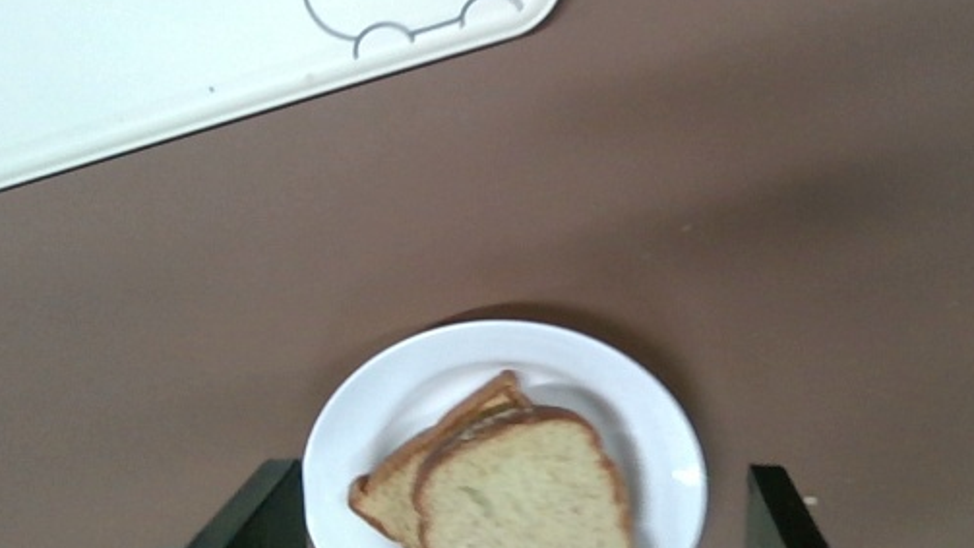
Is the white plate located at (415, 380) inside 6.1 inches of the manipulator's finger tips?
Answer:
nope
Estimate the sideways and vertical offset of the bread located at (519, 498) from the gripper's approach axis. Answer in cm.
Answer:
1.9 centimeters left, 11.5 centimeters down
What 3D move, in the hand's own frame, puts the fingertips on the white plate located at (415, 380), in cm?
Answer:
7.7 centimeters left, 6.1 centimeters down, 23.8 centimeters forward
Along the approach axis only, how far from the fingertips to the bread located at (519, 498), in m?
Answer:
0.213 meters
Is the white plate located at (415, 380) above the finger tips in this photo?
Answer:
yep
